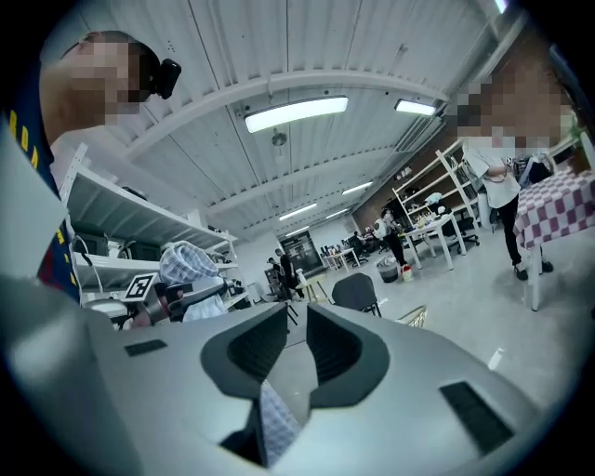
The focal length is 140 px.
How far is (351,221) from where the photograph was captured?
229.55 inches

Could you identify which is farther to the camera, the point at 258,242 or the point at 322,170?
the point at 258,242

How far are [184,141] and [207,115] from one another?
466 millimetres

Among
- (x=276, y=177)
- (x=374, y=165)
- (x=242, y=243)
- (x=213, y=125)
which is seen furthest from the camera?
(x=242, y=243)

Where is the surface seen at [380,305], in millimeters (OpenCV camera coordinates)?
(1356, 1145, 1921)

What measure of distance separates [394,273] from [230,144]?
3691 millimetres

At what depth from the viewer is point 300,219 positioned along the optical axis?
17.415 ft

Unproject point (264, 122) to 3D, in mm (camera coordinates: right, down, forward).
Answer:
(-347, -1213, 1251)

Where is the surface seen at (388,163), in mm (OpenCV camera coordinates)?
(3033, -2375, 3865)

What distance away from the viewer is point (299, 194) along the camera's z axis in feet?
13.879

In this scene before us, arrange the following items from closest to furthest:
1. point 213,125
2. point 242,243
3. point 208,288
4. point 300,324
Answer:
point 208,288, point 213,125, point 300,324, point 242,243

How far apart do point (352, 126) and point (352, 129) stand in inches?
3.33

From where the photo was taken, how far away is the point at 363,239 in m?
5.361

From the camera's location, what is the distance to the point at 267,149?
2103mm

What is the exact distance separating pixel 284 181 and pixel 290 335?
10.357 feet

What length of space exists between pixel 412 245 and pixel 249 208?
3.993 metres

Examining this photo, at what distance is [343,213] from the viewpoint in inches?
215.37

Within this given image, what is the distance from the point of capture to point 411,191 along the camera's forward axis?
12.273 ft

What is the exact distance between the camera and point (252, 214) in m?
4.180

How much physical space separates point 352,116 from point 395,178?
3.246m

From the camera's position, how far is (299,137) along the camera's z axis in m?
2.096

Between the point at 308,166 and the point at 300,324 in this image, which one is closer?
the point at 300,324

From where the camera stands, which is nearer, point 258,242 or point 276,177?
point 276,177
